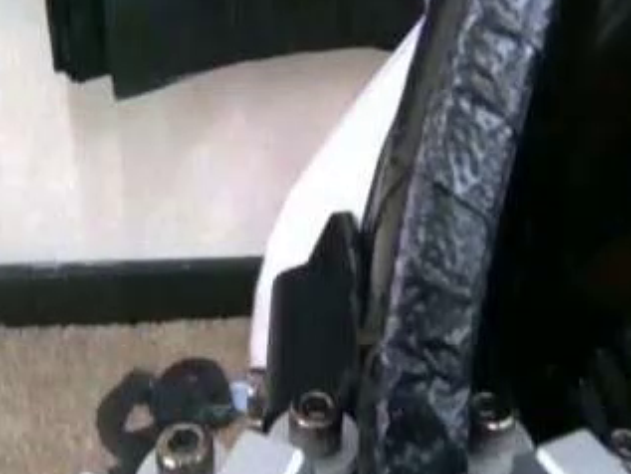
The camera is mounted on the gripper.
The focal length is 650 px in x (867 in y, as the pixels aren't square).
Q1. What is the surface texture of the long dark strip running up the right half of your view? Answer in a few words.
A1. Shiny, crinkled and wrinkled

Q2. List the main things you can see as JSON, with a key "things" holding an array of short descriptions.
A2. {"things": ["carpeted floor", "pale wall", "black baseboard", "dark hanging fabric-like item", "long dark crinkled strip", "white curved object", "black looped object on the floor", "metal bolts on grey parts", "black upright piece"]}

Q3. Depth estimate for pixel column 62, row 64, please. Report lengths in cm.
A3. 38.0 centimetres

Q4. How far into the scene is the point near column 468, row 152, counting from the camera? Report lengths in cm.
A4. 8.3 centimetres

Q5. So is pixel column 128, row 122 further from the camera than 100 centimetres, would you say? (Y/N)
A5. N

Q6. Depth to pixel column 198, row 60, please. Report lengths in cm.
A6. 40.0 centimetres

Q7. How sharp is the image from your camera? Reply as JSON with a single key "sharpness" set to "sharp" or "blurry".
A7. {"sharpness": "blurry"}

